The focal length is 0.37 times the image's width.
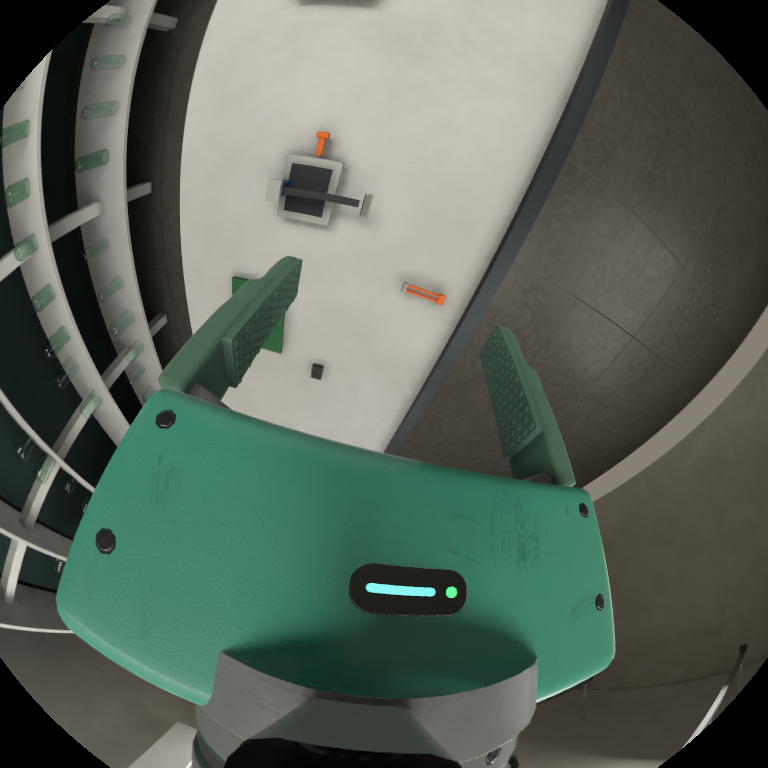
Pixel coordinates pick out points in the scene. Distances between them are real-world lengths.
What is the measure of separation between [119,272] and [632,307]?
9.512ft

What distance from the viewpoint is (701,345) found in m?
1.204

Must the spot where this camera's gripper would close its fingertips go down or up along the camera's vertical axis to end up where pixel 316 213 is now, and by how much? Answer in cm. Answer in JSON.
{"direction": "up", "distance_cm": 24.4}

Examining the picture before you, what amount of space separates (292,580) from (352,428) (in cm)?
84.2

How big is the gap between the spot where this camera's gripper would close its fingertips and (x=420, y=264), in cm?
38.9

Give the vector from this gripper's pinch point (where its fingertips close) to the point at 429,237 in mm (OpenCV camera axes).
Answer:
(71, -214, 302)

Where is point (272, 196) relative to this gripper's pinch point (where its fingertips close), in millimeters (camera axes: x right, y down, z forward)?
(-177, -247, 204)

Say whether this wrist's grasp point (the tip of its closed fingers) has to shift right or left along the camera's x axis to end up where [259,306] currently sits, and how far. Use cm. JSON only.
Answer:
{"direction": "left", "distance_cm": 5.1}

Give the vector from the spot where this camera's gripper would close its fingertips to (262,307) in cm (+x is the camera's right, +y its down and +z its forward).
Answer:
(-5.1, 1.1, -4.7)

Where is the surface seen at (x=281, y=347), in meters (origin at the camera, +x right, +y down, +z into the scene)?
(-0.243, -0.087, 0.640)

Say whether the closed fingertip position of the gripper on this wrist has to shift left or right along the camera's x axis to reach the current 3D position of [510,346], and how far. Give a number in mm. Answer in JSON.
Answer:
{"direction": "right", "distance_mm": 54}

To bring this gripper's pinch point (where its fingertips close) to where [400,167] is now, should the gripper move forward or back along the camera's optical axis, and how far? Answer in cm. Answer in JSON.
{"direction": "forward", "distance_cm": 21.9}

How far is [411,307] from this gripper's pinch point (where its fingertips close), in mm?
426

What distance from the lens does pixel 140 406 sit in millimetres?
2608

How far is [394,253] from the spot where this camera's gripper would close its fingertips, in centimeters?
38.4

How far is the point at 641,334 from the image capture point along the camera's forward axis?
130.3 centimetres

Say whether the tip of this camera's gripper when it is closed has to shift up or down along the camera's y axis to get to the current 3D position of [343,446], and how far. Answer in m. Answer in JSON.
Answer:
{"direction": "down", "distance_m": 0.050}

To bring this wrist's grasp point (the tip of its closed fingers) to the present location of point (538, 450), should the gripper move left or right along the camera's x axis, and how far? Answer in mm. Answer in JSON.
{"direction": "right", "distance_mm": 49}

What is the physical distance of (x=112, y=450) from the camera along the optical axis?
2.196m

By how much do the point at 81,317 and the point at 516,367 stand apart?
3.129 metres
